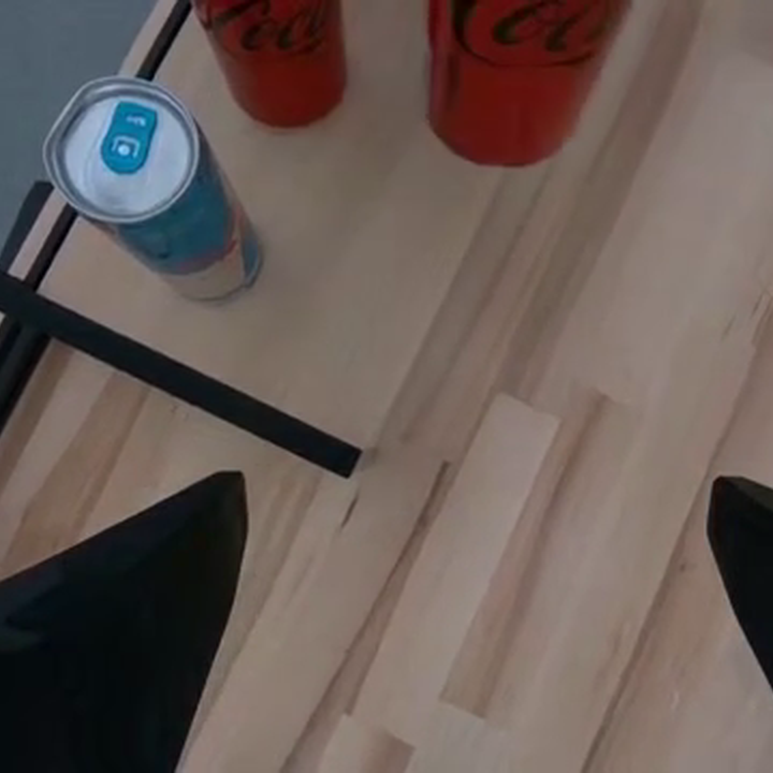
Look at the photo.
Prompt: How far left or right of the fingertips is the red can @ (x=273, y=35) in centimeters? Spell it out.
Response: eight centimetres to the left

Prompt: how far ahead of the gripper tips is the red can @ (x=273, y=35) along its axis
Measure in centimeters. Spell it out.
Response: twenty-three centimetres

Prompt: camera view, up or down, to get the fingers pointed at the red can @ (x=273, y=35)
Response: up

